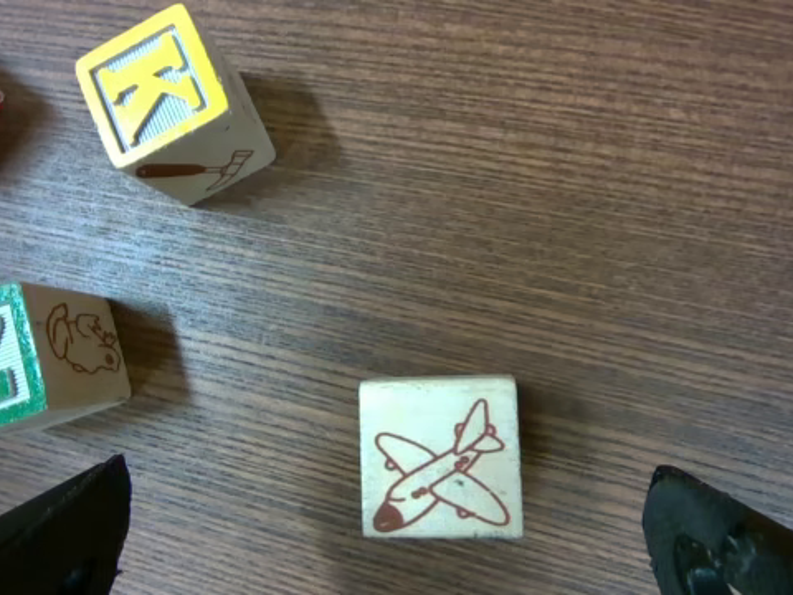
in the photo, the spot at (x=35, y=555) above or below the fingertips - Below.
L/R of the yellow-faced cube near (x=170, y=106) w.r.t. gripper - Left.
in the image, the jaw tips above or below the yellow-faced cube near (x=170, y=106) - Below.
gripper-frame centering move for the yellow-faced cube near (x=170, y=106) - 4.7 centimetres left and 6.0 centimetres up.
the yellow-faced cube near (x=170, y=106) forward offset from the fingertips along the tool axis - 5.0 centimetres.
